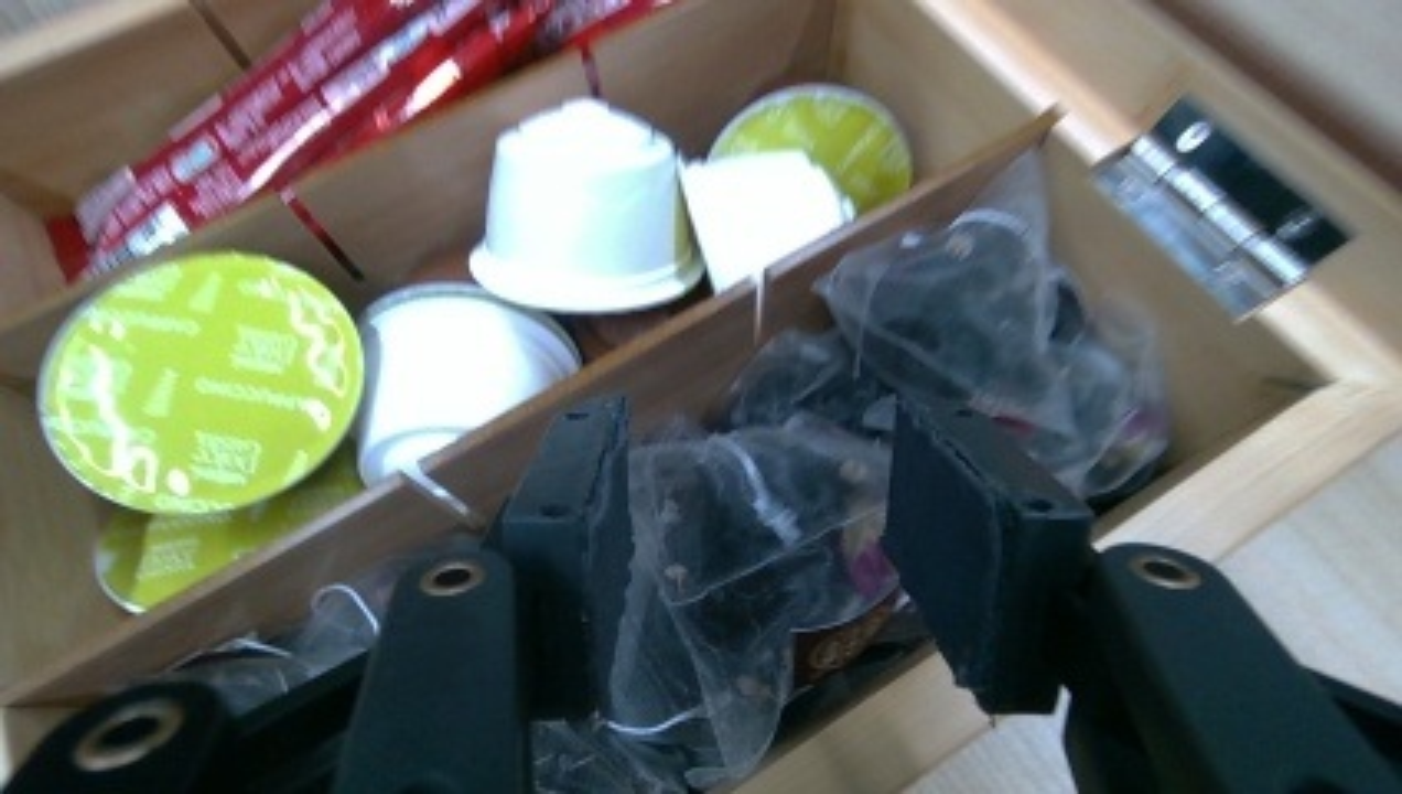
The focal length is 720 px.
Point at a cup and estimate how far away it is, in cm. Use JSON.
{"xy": [586, 253], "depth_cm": 14.5}
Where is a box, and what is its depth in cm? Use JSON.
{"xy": [1006, 74], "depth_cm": 14.6}
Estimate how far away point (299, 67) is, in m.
0.174
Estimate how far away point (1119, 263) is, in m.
0.141
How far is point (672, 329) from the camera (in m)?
0.128
